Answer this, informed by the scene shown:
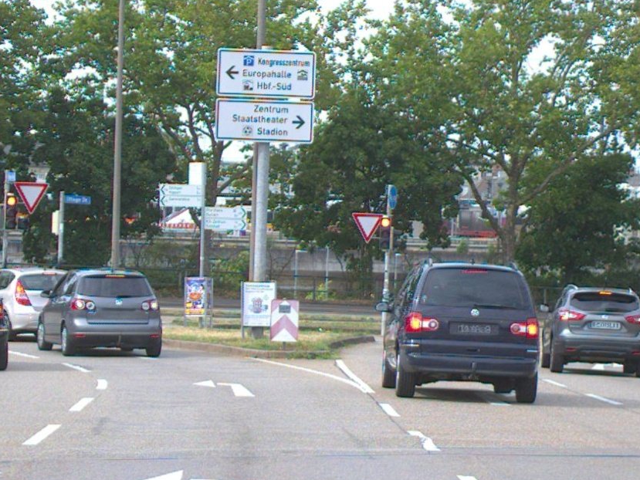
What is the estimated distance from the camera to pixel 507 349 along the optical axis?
3195cm

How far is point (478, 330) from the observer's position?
31963 mm

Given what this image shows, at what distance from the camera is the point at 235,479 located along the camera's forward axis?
1815cm

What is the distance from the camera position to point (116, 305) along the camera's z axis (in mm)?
46162

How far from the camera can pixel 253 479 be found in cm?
1816

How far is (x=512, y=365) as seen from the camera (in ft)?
105

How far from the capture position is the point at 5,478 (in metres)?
18.0

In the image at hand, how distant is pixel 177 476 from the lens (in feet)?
60.6
